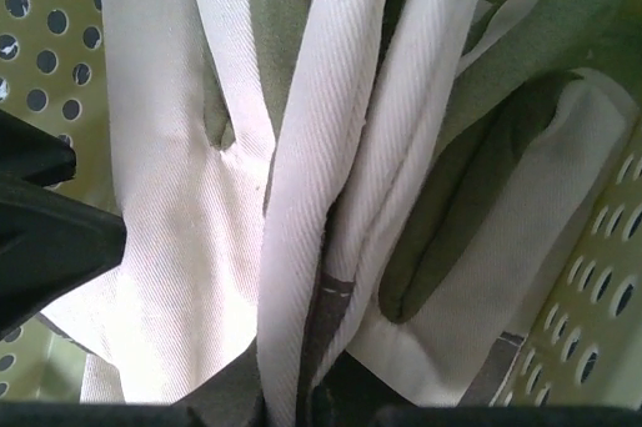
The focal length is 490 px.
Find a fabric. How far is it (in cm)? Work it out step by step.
Pixel: (449, 214)
Edges: (381, 310), (534, 80)
Apparent size = √((534 − 381)² + (310 − 80)²) = 276 px
Actual size ≈ 7.6 cm
Distance = focal length × actual size / apparent size = 490 × 7.6 / 276 = 13.5 cm
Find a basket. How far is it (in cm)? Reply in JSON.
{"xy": [8, 28], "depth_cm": 16.9}
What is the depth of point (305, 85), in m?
0.076
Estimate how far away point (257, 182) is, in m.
0.141
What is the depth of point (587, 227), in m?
0.131
